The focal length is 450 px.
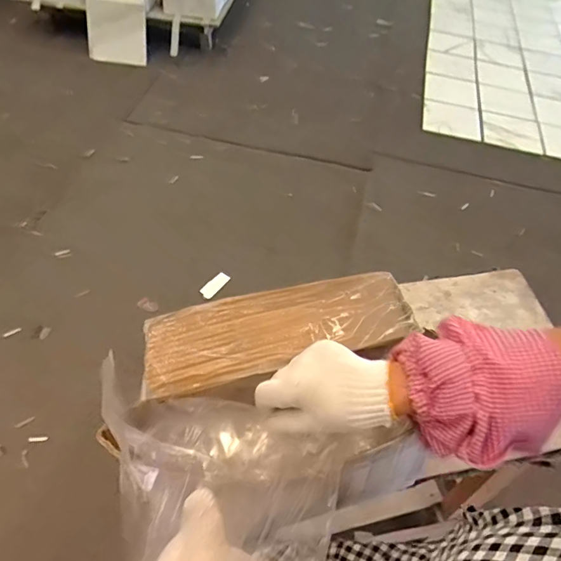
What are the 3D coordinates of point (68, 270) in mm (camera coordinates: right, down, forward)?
(-841, -39, 1780)

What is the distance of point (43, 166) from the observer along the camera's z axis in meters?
2.06

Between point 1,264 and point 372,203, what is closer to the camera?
point 1,264

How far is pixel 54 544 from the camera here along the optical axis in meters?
1.16

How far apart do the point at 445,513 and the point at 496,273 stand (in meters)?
0.59

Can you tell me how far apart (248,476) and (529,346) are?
0.917 feet

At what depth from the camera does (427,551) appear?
0.42m

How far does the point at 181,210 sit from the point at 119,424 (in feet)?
5.96

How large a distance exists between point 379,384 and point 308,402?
0.07 m

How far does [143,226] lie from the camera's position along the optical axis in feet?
6.65

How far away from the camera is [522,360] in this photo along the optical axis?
386mm

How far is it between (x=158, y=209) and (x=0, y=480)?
1244 millimetres

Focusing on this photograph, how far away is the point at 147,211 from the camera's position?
2.05m

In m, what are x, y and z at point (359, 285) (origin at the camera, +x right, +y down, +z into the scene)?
(0.096, 0.006, 0.544)

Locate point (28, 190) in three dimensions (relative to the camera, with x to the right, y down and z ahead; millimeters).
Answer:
(-1132, -406, 2010)

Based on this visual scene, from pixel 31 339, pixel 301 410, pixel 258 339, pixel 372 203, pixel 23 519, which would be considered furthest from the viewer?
pixel 372 203

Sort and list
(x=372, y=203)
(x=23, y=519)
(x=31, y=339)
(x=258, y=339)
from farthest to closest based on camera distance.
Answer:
(x=372, y=203) > (x=31, y=339) > (x=23, y=519) > (x=258, y=339)

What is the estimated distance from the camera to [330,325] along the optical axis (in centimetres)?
50.9

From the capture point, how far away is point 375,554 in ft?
1.53

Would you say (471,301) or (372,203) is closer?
(471,301)

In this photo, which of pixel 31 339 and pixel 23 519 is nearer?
pixel 23 519

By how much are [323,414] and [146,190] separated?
1863 millimetres

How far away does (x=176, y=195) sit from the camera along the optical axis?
212.4 centimetres
